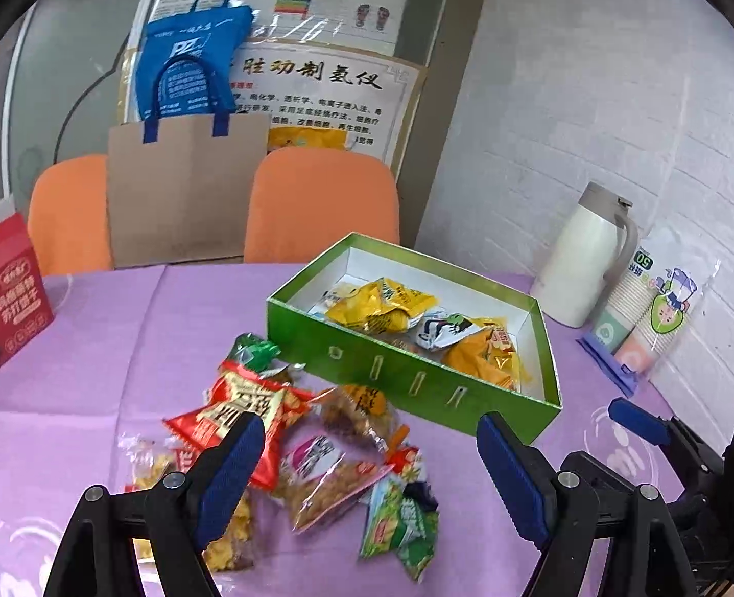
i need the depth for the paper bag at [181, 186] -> Estimated at 62.3 centimeters.
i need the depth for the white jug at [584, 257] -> Estimated at 43.2 centimeters.
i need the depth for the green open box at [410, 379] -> Estimated at 25.3 centimeters.
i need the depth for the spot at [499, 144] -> Estimated at 74.7 centimeters.
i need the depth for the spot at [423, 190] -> Estimated at 110.0 centimeters.
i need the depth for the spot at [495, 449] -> Estimated at 8.9 centimeters.
